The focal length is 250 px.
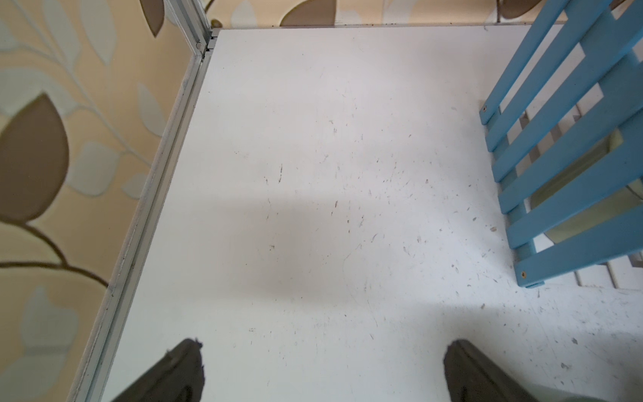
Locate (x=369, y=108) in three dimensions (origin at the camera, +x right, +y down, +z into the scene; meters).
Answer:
(0.065, -0.115, 0.341)

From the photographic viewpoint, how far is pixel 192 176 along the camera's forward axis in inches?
12.30

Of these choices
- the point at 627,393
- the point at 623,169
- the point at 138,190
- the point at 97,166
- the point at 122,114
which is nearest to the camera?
the point at 623,169

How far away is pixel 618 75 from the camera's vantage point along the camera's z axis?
158 millimetres

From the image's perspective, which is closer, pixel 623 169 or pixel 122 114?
pixel 623 169

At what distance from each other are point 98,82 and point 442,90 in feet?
1.376

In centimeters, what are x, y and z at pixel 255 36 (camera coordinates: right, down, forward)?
(-10.6, -24.7, 41.8)

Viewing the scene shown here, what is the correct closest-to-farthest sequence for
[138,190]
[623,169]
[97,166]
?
[623,169]
[97,166]
[138,190]

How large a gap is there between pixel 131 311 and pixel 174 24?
409 millimetres

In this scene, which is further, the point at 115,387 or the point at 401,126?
the point at 401,126

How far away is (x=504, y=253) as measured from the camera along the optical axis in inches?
9.90

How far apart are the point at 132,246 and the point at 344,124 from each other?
307mm

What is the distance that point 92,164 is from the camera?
0.285 meters

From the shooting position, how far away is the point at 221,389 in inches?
8.61

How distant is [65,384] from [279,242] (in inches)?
9.75

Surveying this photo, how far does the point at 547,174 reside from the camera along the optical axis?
0.211 metres

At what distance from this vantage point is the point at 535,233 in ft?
0.724

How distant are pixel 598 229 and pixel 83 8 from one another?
1.609ft

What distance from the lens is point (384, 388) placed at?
21.1 centimetres

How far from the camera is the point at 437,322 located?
9.03 inches

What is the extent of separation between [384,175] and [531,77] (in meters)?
0.157

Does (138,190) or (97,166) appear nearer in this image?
(97,166)

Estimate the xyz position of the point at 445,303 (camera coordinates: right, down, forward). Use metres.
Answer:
(0.117, 0.091, 0.235)
